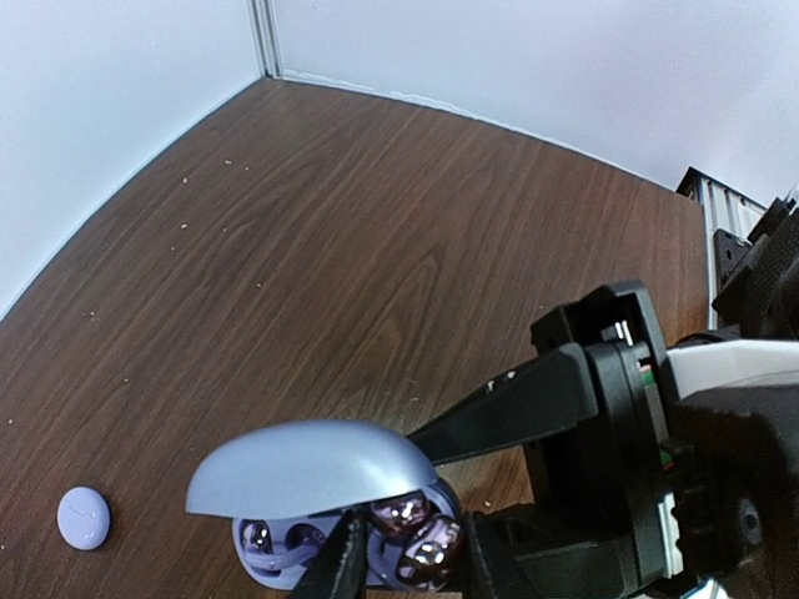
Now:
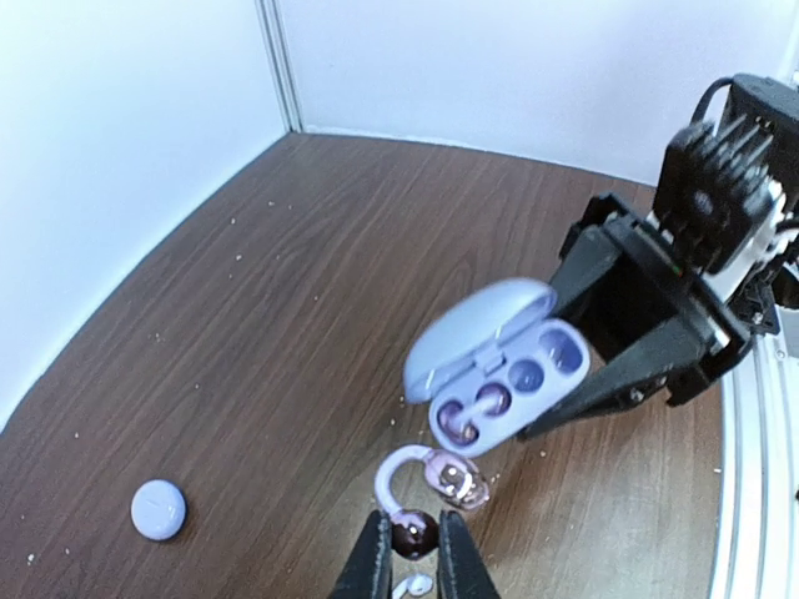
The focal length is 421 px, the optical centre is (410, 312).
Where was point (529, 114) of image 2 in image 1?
[530, 84]
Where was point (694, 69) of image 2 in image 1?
[725, 64]
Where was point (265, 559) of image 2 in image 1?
[186, 582]
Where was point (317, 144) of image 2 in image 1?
[290, 93]
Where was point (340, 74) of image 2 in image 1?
[323, 17]
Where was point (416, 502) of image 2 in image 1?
hidden
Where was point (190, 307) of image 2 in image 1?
[128, 283]
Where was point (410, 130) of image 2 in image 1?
[394, 85]
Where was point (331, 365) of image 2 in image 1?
[266, 370]
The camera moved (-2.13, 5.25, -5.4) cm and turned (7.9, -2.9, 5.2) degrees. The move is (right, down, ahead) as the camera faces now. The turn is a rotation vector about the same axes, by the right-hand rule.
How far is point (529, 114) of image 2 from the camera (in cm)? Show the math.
In image 1: (530, 84)
Lens distortion: too large to triangulate
Estimated depth ≈ 58.3 cm
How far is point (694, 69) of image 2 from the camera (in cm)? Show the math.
In image 1: (725, 64)
Lens distortion: too large to triangulate
Estimated depth ≈ 41.9 cm
